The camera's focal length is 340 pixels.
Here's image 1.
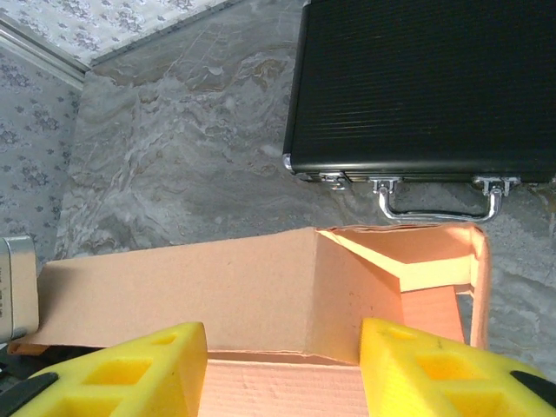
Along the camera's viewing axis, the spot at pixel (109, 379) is 7.1 cm out.
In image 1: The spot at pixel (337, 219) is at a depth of 37.7 cm.
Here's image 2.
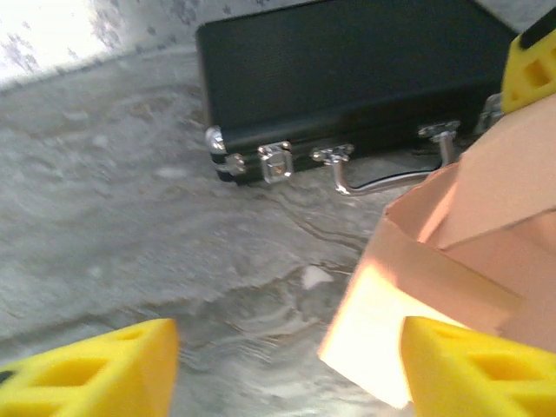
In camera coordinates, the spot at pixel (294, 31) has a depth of 34.7 cm.
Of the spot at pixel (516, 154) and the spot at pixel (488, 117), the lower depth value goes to the spot at pixel (516, 154).
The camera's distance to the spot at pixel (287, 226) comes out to 28.5 cm.
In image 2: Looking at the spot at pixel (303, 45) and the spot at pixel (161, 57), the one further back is the spot at pixel (161, 57).
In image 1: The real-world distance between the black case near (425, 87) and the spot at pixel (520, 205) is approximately 13.6 cm.
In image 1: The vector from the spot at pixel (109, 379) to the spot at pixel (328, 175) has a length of 29.0 cm.
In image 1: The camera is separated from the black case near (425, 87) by 29.9 cm.
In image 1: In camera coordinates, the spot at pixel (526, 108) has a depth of 26.0 cm.
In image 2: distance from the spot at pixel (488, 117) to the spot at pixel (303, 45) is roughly 18.1 cm
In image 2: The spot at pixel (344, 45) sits 32.2 cm from the camera.
